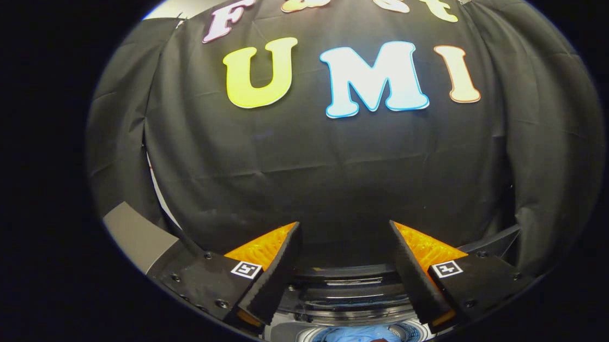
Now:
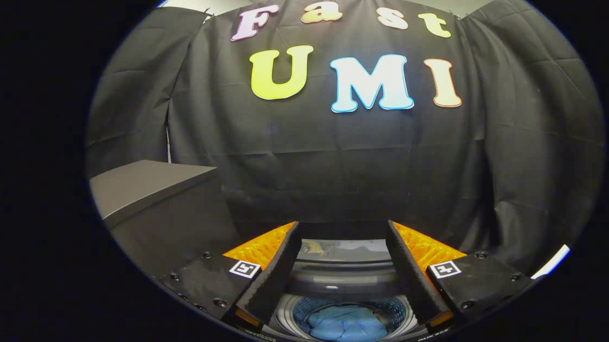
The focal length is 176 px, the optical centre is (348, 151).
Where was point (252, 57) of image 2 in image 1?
[225, 59]
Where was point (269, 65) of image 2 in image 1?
[246, 66]
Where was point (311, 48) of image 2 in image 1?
[294, 40]
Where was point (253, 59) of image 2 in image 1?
[227, 60]
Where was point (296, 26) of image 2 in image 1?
[276, 17]
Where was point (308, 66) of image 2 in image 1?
[293, 62]
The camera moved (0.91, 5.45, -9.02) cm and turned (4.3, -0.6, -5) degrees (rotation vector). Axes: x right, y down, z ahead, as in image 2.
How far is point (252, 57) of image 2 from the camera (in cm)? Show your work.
In image 1: (225, 59)
Lens distortion: too large to triangulate
Estimated depth ≈ 63.0 cm
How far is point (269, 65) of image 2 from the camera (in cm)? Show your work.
In image 1: (246, 66)
Lens distortion: too large to triangulate
Estimated depth ≈ 65.1 cm
